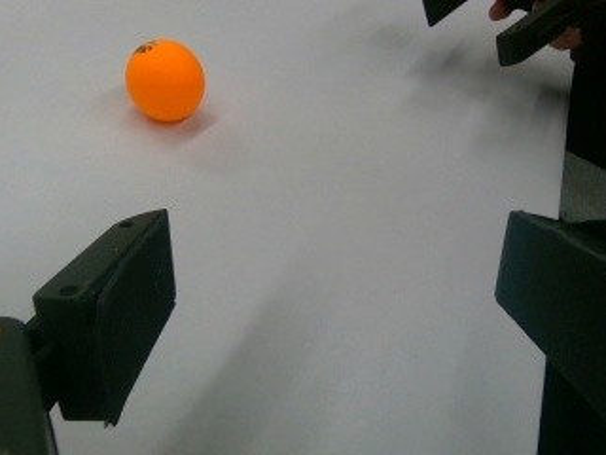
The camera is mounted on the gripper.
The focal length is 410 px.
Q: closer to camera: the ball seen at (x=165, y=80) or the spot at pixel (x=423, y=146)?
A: Should be the ball seen at (x=165, y=80).
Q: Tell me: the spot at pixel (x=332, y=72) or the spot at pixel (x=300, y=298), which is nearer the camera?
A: Going with the spot at pixel (x=300, y=298).
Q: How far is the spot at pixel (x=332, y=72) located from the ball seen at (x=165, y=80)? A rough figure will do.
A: It's about 14 centimetres.
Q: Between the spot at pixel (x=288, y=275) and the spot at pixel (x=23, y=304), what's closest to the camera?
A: The spot at pixel (x=23, y=304), by the look of it.
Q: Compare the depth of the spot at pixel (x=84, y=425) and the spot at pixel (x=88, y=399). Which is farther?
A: The spot at pixel (x=84, y=425) is further away.
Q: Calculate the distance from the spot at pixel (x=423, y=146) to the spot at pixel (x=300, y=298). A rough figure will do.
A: Around 14 centimetres, point to point.
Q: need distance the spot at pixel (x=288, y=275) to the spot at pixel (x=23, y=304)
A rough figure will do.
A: My estimate is 10 centimetres.
